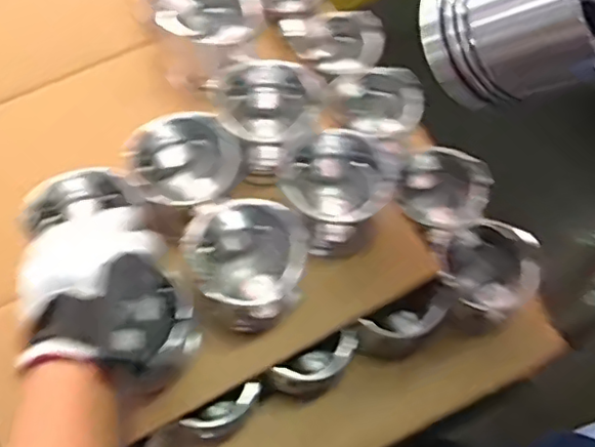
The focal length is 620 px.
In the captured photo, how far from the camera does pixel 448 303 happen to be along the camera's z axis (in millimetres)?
582

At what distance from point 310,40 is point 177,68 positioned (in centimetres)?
17.7

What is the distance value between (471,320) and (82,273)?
0.41 m

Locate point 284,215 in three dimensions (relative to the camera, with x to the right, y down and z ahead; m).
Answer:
(-0.011, -0.006, 0.510)

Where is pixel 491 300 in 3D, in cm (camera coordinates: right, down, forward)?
(17.9, 7.2, 58.7)

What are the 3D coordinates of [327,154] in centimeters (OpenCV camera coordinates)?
(2.6, -6.1, 54.6)

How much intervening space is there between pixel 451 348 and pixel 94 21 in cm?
50.8

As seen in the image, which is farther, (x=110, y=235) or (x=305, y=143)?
(x=305, y=143)

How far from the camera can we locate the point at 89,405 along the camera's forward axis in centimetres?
35.8

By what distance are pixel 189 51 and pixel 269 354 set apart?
1.045 ft

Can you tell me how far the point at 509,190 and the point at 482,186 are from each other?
1.07m

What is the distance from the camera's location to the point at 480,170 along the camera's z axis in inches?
24.84

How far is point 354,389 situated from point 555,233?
1.15m

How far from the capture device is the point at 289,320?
1.782 ft

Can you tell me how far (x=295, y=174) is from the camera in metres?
0.57

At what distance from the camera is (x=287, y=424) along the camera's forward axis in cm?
64.3

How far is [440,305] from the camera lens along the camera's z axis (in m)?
0.58

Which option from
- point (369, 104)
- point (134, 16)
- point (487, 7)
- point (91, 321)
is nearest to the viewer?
point (487, 7)

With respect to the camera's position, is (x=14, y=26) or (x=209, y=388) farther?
(x=14, y=26)

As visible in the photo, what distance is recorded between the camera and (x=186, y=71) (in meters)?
0.63

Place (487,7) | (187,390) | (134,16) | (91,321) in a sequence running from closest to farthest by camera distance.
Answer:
(487,7) → (91,321) → (187,390) → (134,16)

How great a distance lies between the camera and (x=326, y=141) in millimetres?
545

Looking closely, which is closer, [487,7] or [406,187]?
[487,7]
